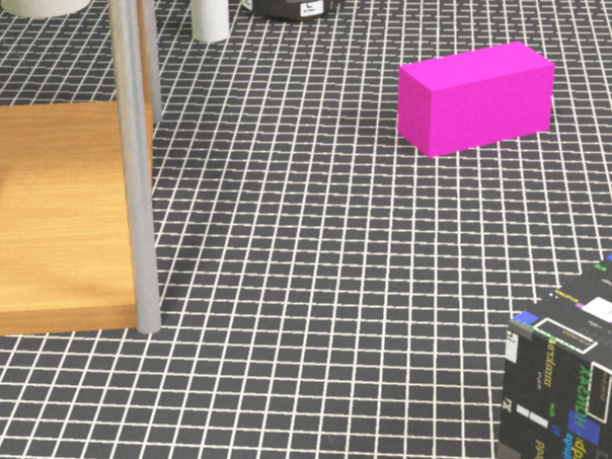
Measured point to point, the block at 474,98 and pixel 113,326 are 8in apart.
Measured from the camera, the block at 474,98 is 25in away.
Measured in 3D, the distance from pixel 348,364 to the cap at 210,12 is 12in.
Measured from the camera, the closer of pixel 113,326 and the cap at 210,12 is pixel 113,326.
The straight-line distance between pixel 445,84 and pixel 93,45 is 9in.
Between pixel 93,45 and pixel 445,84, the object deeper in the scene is pixel 93,45.
